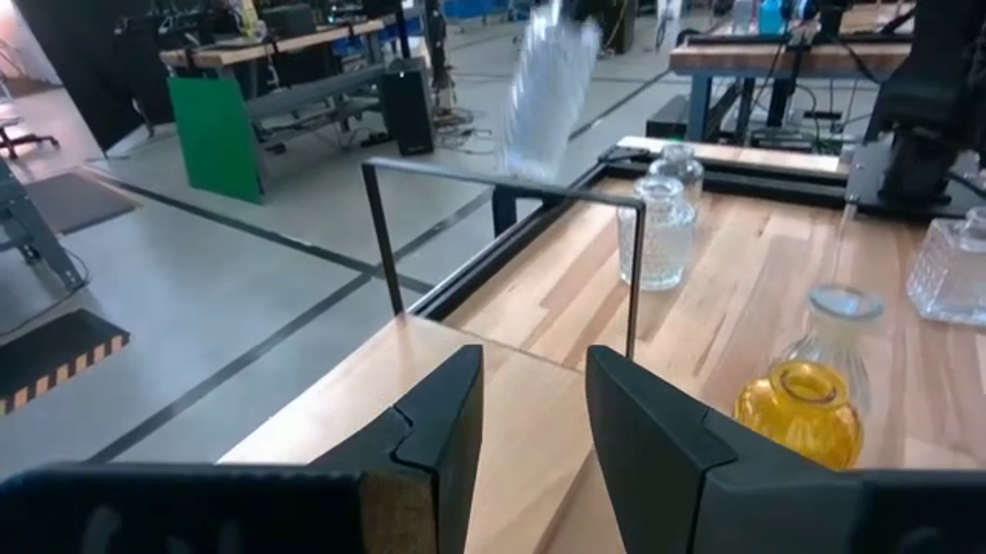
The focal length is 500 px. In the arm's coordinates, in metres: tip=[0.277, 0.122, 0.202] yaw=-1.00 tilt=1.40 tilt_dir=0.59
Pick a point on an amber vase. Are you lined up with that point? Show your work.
Amber vase: pixel (795, 408)
Spot straight below the gripper: below the image
Offset right in the image ≈ 0.127 m
Offset up in the image ≈ 0.098 m
Image right, in the arm's axes = (cos(yaw), sin(yaw)) = (cos(-1.00), sin(-1.00)) = (0.540, -0.841)
Image up, in the arm's axes = (-sin(yaw), cos(yaw)) = (0.841, 0.540)
Move = offset right * image right + offset up * image up = 0.127 * (0.540, -0.841) + 0.098 * (0.841, 0.540) = (0.151, -0.054) m
New position = tip + move = (0.277, 0.122) + (0.151, -0.054) = (0.428, 0.068) m
Length of the move = sqrt(0.151^2 + (-0.054)^2) = 0.160 m
Lined up (within 0.02 m)? 0.160 >= 0.02, so no
